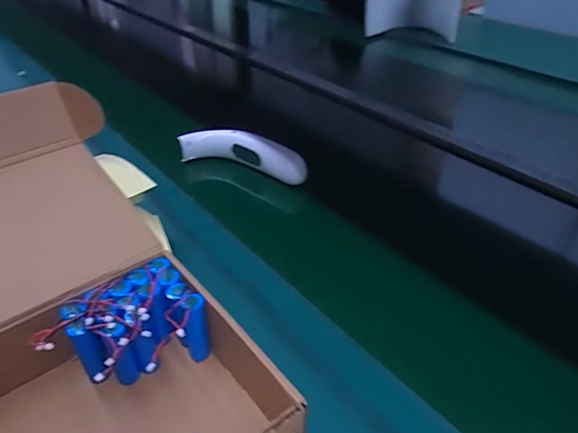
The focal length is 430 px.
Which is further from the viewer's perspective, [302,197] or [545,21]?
[545,21]

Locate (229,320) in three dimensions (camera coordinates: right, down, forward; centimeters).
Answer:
(-4.5, 7.8, 32.6)

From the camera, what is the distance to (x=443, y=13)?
1.244 metres

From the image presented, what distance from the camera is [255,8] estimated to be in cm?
168.6

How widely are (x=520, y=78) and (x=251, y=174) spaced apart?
83.4 centimetres

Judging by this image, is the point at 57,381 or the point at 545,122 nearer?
the point at 57,381

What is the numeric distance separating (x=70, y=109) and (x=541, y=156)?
3.793ft

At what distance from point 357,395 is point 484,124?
41.09 inches

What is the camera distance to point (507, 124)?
1.170 m

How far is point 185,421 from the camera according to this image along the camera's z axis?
1.093 feet

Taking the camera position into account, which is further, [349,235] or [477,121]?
[477,121]

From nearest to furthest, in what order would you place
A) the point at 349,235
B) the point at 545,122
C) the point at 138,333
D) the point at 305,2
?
the point at 138,333
the point at 349,235
the point at 545,122
the point at 305,2

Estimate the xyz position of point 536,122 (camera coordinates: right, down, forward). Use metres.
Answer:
(0.649, -0.246, 1.136)

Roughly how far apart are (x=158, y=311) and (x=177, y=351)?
73 millimetres

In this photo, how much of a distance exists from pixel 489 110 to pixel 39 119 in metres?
1.096

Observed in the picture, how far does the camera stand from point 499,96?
1154 mm

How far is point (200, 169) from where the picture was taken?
68.4cm

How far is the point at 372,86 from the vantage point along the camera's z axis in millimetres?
1227

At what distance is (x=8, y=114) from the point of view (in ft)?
1.455

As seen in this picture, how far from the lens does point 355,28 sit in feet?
3.844

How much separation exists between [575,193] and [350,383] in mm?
454

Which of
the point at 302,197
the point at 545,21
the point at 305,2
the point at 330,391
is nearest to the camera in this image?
the point at 330,391

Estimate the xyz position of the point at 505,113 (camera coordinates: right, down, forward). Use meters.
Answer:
(0.580, -0.276, 1.161)
